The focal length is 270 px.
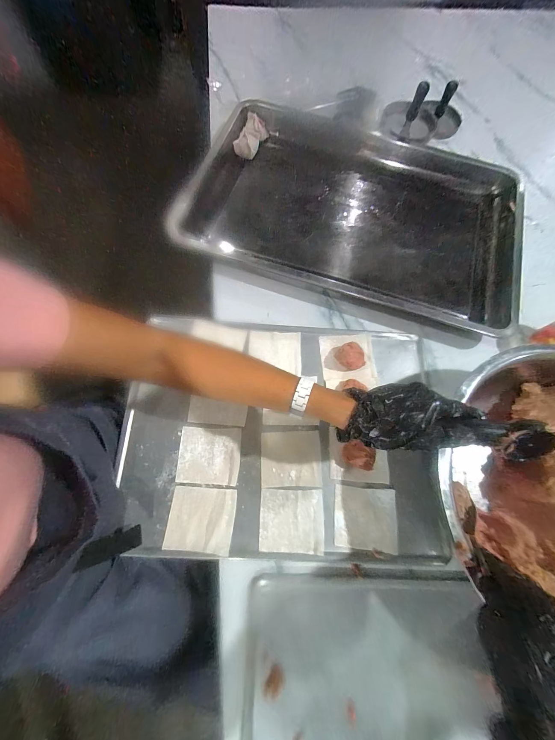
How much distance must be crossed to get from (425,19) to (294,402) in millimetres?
1102

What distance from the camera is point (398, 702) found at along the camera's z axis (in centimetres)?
30.8

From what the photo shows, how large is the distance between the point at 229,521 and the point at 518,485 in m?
0.391

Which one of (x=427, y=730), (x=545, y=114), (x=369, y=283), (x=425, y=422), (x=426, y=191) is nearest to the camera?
(x=425, y=422)

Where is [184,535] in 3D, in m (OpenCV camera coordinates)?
(-0.119, 0.213, 0.350)

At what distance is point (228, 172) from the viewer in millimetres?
557

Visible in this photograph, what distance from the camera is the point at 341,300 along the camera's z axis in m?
0.476

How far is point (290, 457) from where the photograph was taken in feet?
1.284

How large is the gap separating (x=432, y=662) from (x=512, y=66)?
4.143ft

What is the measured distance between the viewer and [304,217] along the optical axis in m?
0.525

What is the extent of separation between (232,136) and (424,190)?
1.327ft

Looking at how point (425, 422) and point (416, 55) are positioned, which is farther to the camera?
point (416, 55)

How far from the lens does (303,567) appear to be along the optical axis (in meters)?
0.351

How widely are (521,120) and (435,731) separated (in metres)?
1.161

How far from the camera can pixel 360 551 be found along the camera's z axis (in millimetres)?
359

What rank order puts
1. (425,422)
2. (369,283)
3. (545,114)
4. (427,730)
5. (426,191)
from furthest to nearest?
(545,114), (426,191), (369,283), (427,730), (425,422)

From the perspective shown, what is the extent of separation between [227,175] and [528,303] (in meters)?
0.618

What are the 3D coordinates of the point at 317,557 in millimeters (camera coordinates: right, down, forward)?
(53, 244, 354)

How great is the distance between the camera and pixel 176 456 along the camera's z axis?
1.253 ft

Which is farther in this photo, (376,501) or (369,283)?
(369,283)

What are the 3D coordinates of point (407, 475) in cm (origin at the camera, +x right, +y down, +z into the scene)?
(18.6, 15.1, 38.9)

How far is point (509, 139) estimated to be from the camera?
644 mm

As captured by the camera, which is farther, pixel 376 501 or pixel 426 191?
pixel 426 191
